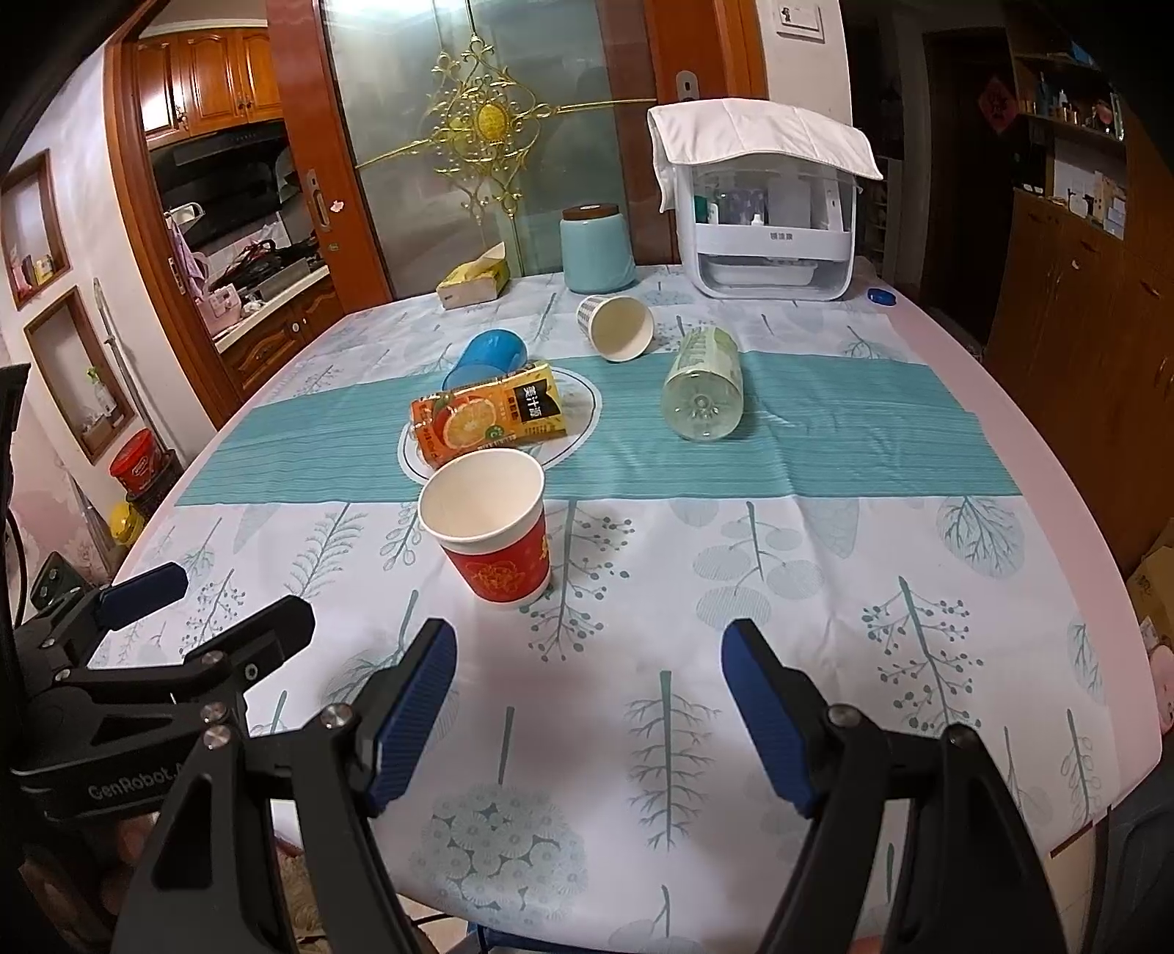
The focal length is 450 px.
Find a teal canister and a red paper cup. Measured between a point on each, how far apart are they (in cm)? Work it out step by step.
Teal canister: pixel (596, 249), depth: about 57.6 cm
Red paper cup: pixel (483, 501), depth: about 25.1 cm
Difference across the image: about 37.5 cm
Depth difference = 57.6 - 25.1 = 32.5 cm
Total distance = sqrt(difference across the image^2 + depth difference^2) = sqrt(37.5^2 + 32.5^2) = 49.6 cm
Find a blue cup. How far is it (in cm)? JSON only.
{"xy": [495, 352], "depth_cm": 39.9}
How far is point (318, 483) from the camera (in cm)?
39.0
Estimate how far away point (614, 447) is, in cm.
36.2
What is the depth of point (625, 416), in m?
0.390
